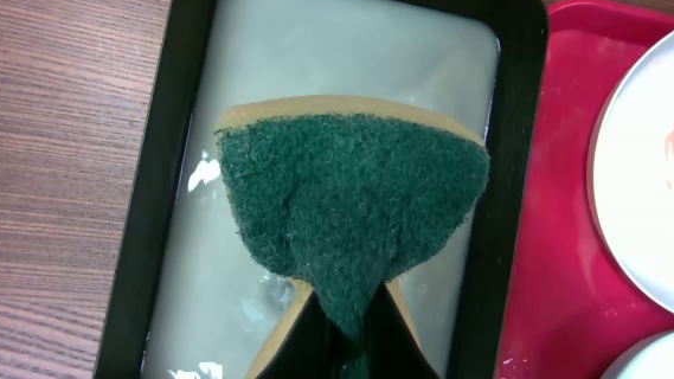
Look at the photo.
The camera is separated from the red tray near (579,315) by 0.238 m.
The horizontal and vertical correction to target the green scouring sponge near (355,171) is 0.002 m to the right and 0.039 m up.
With respect to the gripper tips, the lateral displacement of the white plate near (661,159) is 0.197 m to the right.
The white plate near (661,159) sits 0.242 m from the camera.
Before approaching the red tray near (579,315), the arm must first move 0.142 m to the right and 0.116 m down.
